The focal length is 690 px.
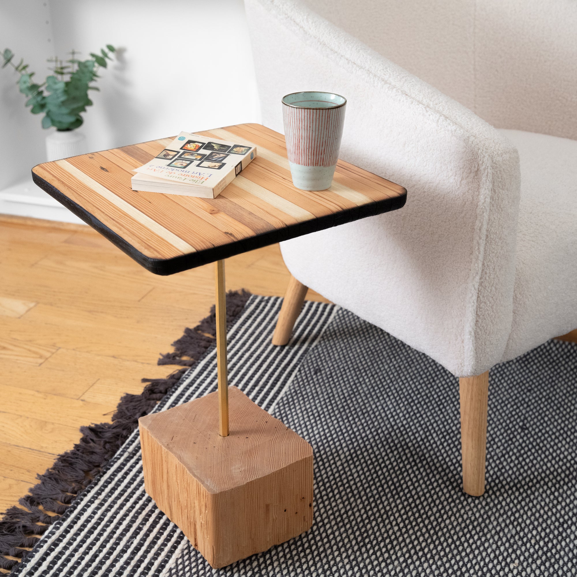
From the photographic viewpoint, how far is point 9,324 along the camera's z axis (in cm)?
147

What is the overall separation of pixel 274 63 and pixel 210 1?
2.82ft

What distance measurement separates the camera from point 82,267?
1.71m

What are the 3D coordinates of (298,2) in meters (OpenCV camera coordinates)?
(0.01, -0.42, 1.00)

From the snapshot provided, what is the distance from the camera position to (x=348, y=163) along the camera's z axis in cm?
95

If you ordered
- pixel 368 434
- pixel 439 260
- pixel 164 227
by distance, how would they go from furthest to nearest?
pixel 368 434 > pixel 439 260 > pixel 164 227

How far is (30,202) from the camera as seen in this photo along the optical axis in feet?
6.32

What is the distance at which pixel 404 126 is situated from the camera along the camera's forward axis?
878 millimetres

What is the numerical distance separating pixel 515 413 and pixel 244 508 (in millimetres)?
572

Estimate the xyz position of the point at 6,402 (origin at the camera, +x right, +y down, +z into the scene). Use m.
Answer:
(-0.51, 0.21, 1.24)

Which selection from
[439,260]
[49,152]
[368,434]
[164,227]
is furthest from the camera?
[49,152]

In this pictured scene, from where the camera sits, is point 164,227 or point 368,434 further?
point 368,434

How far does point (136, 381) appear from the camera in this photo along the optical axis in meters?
1.30

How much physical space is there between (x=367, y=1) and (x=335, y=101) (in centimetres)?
57

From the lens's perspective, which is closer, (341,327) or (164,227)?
(164,227)

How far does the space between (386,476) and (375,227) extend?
1.30ft

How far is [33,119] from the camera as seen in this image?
6.63 ft

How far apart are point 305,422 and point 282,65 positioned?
1.94 ft

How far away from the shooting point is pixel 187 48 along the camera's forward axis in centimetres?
186

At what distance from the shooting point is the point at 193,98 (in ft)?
6.26

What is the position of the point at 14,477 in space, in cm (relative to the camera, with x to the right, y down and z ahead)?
(-43, 29, 107)

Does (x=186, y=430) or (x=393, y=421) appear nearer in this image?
(x=186, y=430)

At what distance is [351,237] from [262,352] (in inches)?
16.7
